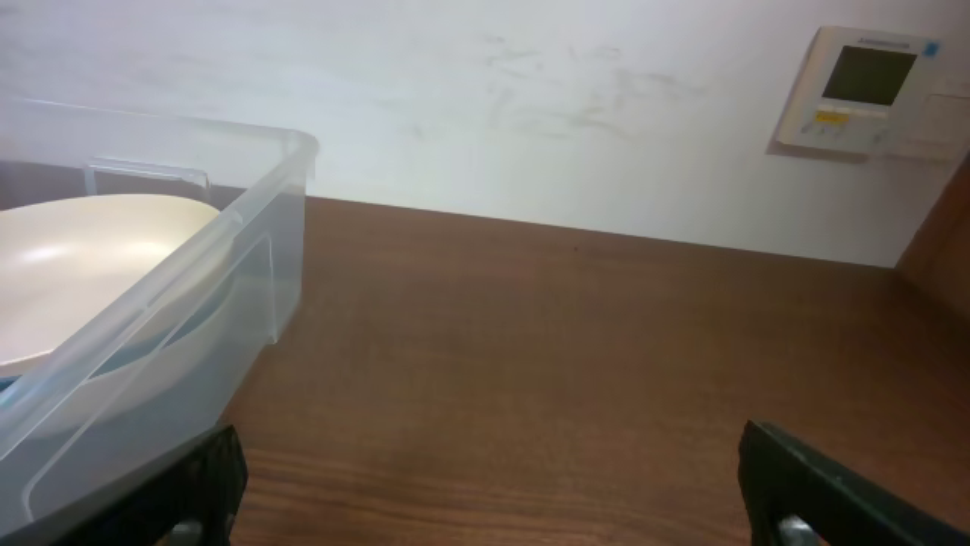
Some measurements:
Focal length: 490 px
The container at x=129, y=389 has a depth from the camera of 21.3 cm.
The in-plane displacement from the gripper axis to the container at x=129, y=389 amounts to 15.4 cm left and 6.4 cm down.
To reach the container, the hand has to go left.
